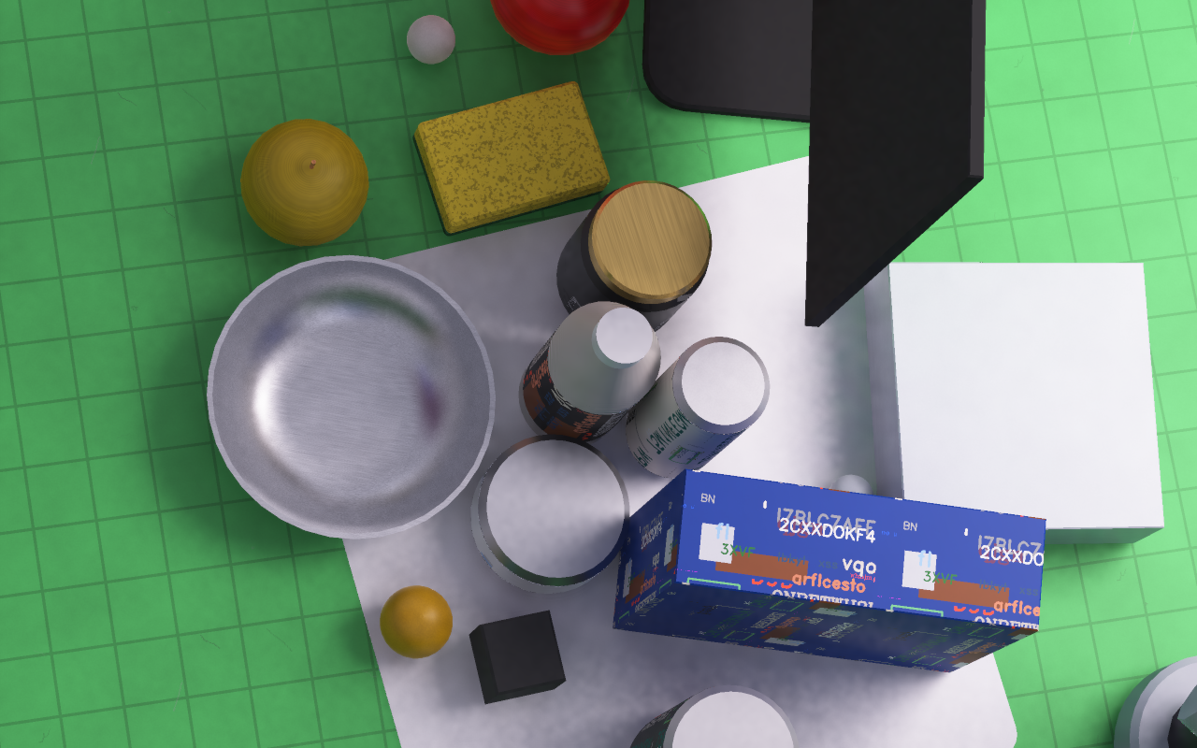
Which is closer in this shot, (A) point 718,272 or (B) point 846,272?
(B) point 846,272

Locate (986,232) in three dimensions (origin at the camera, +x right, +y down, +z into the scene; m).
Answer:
(0.226, -0.083, 2.113)

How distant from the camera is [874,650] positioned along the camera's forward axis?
200.2 centimetres

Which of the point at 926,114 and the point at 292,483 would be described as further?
the point at 292,483

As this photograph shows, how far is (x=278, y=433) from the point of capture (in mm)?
2002

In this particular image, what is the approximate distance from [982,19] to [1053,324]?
0.371 meters

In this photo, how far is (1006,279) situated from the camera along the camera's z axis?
6.732 ft

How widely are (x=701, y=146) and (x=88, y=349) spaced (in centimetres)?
37.2

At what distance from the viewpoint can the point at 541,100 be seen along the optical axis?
6.731 ft

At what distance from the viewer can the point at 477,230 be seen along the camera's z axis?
6.738 feet

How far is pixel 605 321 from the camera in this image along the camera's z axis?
1895 mm

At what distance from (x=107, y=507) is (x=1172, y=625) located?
611 millimetres

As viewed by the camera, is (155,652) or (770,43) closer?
(155,652)

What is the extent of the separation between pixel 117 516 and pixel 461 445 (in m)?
0.192

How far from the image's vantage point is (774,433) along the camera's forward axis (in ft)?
6.763

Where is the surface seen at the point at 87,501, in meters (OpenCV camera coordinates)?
(-0.279, 0.070, 1.978)

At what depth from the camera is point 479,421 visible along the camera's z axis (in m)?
1.999
